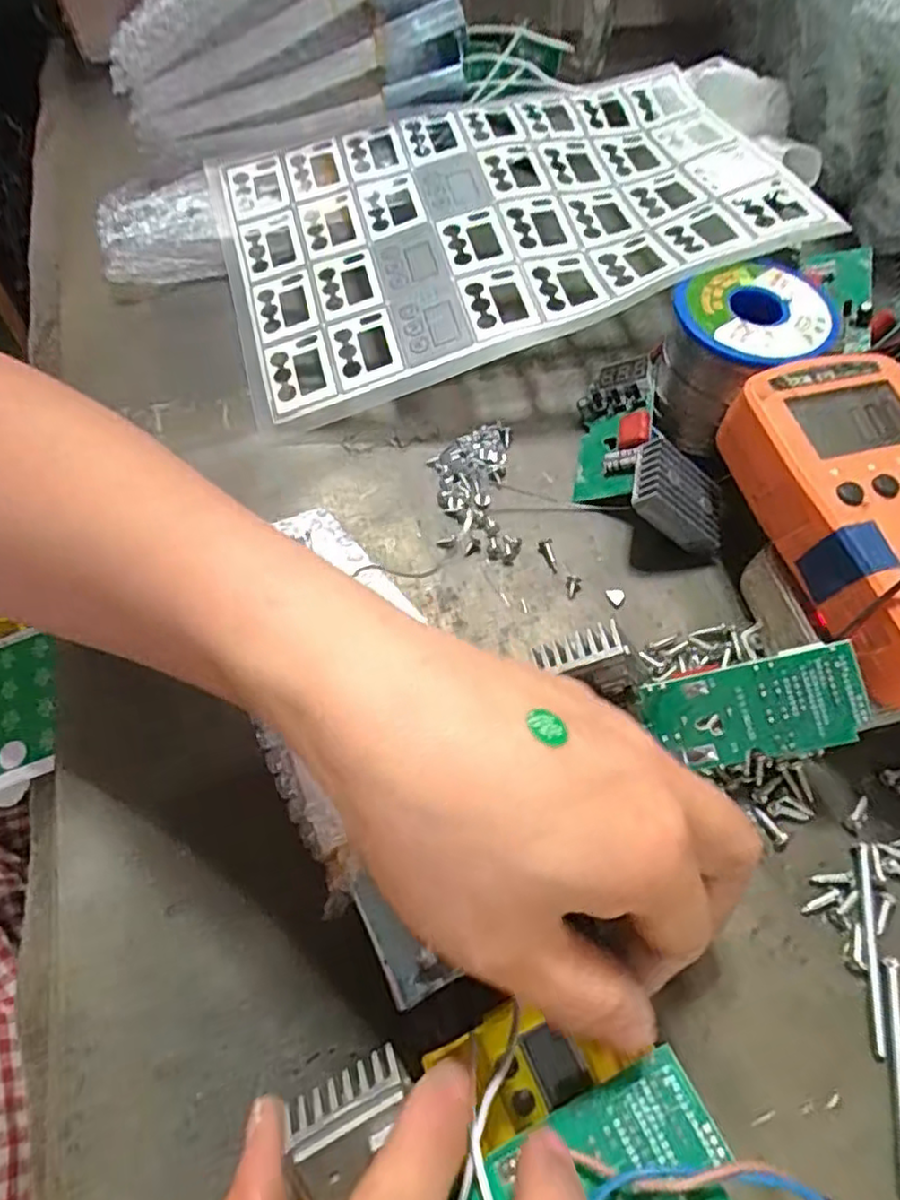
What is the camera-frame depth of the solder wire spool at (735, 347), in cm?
30.0
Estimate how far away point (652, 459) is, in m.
0.278
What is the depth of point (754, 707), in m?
0.224
